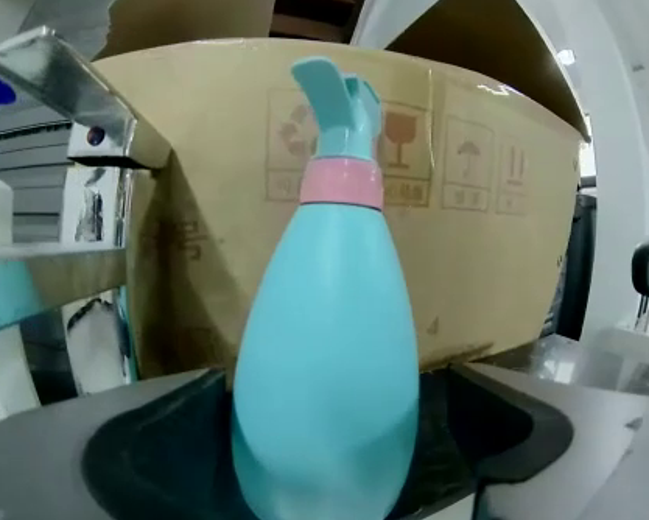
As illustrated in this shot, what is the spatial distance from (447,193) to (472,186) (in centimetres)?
2.6

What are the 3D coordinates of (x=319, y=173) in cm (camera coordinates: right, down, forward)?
(-0.2, -3.4, 8.9)

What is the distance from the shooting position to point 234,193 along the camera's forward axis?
0.13 m

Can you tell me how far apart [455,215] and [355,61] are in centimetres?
13.0

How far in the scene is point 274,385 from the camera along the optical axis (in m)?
0.07

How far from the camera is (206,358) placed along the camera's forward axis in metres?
0.16

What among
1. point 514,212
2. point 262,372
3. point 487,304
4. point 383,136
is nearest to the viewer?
point 262,372

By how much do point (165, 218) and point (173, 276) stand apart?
0.04 m

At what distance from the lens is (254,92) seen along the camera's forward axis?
121 millimetres

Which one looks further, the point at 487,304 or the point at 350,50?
the point at 487,304

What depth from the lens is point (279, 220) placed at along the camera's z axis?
14.3 centimetres

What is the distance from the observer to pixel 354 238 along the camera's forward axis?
0.268ft

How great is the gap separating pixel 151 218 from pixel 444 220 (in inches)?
7.60

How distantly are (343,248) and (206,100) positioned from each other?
0.411ft

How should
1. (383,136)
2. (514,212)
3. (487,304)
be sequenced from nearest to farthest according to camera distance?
(383,136)
(514,212)
(487,304)

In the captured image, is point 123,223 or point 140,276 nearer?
point 123,223

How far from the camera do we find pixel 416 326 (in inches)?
7.22

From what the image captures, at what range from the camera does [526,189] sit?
0.571ft

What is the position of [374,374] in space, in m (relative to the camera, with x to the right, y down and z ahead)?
(0.016, 0.038, 0.073)

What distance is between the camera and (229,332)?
0.15 meters

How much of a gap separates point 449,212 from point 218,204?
0.16 meters

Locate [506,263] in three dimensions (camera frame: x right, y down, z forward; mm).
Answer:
(174, 4, 190)

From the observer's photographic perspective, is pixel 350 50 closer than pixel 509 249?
Yes
